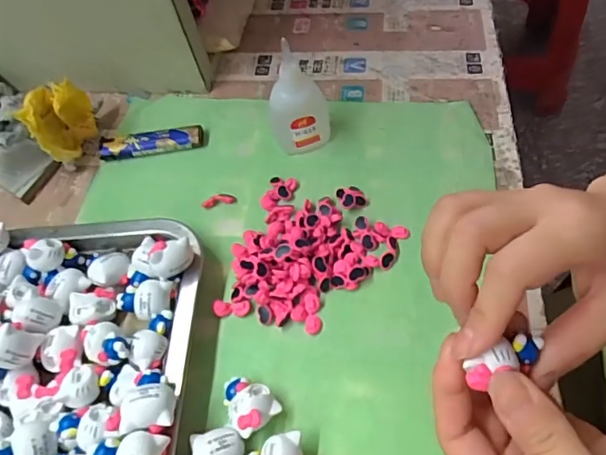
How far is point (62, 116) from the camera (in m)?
0.356
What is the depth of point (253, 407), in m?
0.267
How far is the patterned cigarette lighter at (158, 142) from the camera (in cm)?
39.7
